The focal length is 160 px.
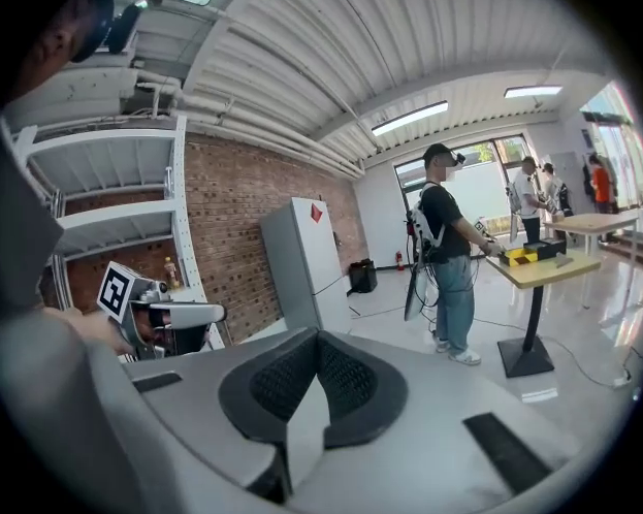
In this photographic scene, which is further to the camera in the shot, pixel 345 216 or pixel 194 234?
pixel 345 216

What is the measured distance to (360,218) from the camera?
3836 millimetres

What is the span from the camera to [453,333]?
2.805 ft

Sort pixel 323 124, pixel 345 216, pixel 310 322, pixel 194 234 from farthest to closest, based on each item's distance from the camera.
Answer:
1. pixel 345 216
2. pixel 323 124
3. pixel 310 322
4. pixel 194 234

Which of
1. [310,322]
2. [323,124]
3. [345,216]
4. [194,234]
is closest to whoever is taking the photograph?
[194,234]

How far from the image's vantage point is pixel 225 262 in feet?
4.248

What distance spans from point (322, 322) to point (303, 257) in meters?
0.609

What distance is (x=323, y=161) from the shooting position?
249.1cm

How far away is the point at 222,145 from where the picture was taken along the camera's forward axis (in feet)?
4.218

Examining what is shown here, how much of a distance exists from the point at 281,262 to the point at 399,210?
3.154m

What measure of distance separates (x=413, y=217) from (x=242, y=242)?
1.507 metres

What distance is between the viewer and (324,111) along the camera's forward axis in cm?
168.4

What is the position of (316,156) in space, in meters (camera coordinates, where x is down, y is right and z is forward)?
(-1.631, -0.083, 2.252)

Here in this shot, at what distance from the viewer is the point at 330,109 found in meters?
1.658

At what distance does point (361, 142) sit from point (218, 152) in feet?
8.677

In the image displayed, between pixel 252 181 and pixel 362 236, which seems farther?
pixel 362 236

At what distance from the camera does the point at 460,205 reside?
267.0 cm

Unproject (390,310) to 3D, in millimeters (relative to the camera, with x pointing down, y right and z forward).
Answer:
(713, 922, 1927)

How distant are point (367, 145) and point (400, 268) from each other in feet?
9.352

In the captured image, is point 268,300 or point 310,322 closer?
point 310,322

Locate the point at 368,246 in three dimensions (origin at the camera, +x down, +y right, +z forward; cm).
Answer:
(-27.8, 122.6, 391.3)

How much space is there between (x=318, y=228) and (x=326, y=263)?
0.342 metres

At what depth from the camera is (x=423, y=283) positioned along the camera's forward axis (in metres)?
0.987
